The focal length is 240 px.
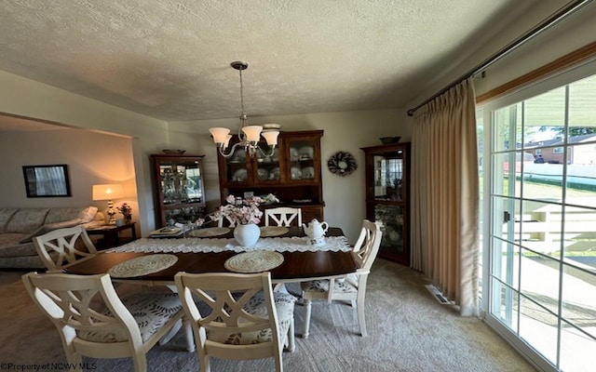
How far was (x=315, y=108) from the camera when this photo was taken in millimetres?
3570

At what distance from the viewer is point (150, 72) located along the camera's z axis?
208 cm

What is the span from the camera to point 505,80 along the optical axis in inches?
67.3

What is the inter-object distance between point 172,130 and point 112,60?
2.33 m

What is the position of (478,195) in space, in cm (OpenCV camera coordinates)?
(149, 8, 196)

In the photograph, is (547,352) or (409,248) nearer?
(547,352)

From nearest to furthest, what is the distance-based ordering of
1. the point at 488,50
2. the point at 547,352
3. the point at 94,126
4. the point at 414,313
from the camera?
the point at 547,352
the point at 488,50
the point at 414,313
the point at 94,126

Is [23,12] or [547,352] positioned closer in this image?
[23,12]

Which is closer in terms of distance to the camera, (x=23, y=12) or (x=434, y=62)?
(x=23, y=12)

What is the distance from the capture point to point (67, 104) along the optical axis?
2.47 metres

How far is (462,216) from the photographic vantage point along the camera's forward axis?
6.66 feet

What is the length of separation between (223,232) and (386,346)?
178cm

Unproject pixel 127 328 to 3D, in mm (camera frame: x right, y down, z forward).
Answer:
(-929, 777, 1289)

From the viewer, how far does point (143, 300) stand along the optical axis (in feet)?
5.72

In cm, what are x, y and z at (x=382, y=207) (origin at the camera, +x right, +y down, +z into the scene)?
(128, 33, 360)

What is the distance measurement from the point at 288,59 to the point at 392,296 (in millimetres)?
2492

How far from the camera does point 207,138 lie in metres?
4.07

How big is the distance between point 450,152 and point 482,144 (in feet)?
0.79

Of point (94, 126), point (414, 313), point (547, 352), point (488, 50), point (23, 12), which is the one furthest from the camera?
point (94, 126)

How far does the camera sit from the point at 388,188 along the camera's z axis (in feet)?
11.4

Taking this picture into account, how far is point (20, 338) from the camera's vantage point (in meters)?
2.01

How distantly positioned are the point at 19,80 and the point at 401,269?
443cm

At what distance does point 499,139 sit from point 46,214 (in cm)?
641
